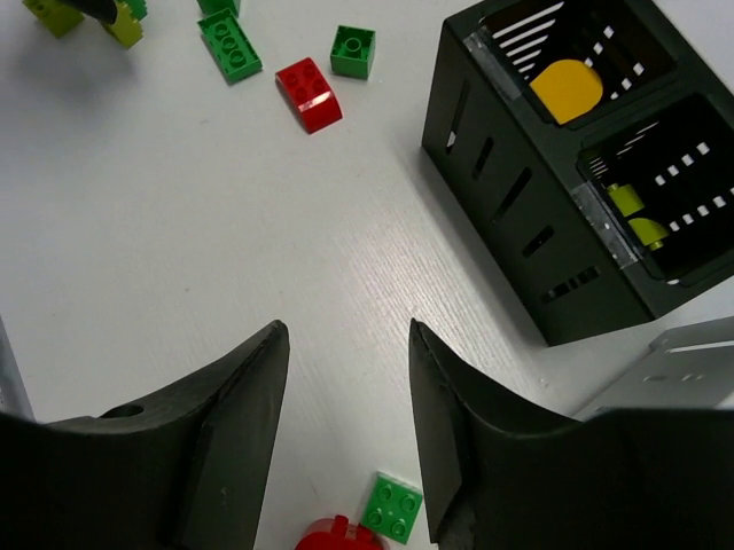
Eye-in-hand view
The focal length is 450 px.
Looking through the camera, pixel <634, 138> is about 26.2 centimeters away.
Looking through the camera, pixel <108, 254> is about 34.9 centimeters away.
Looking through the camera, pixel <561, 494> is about 4.3 centimeters away.
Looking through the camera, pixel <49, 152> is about 37.2 centimeters away.
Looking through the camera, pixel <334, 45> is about 36.5 centimeters away.
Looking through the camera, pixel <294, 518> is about 30.1 centimeters away.
